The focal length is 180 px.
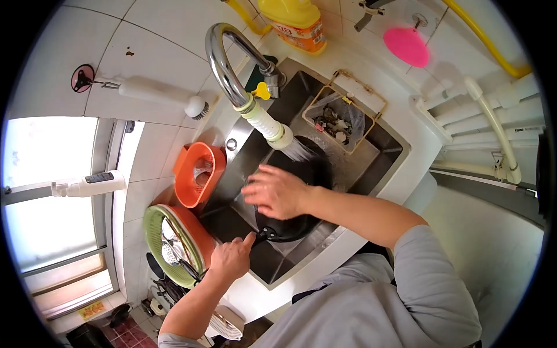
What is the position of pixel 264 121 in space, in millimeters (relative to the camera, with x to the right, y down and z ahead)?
(-19, -77, 252)

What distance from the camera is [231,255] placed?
345 millimetres

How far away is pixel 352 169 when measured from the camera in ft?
1.974

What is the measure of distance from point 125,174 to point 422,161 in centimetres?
83.6

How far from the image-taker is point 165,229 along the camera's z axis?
0.507 m

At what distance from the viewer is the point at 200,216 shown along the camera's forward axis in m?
0.605

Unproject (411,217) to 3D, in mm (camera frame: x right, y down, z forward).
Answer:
(243, 80, 254)

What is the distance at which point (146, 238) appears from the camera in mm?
554

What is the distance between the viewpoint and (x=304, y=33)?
30.1cm

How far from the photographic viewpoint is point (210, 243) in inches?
22.30

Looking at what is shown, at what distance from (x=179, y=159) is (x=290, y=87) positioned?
18.15 inches

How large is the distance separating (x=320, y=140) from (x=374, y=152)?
20.3 centimetres

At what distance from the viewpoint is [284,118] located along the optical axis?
28.23 inches

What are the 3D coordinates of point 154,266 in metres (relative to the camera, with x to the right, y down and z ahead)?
(-0.569, 0.429, 0.603)

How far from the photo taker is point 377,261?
0.439 metres

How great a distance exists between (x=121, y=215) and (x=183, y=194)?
25.7 cm
